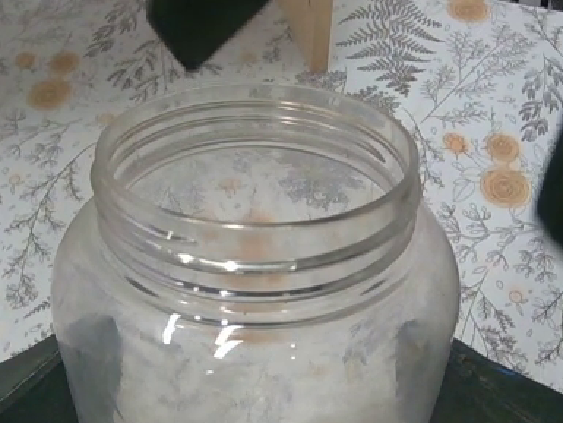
Question: How far off is point (x=511, y=258) from whoever took this picture (inches)? Round it. Write numbers in words.
Answer: seventeen inches

Question: How far off is point (x=43, y=325) from whoever took this picture (inches)? Round it. Write numbers in words.
Answer: sixteen inches

Question: How far off is point (x=34, y=106) from whoever took this picture (inches)? Round it. Write numbers in words.
Answer: twenty inches

Question: How far off is point (x=174, y=385) from whoever took this picture (inches)? Round it. Write numbers in words.
Answer: three inches

Question: How far off is point (x=495, y=390) from whoever took this picture (inches)? Round it. Write numbers in words.
Answer: four inches

Question: How far off is point (x=212, y=385) from whoever took this picture (inches)? Round it. Write numbers in words.
Answer: three inches

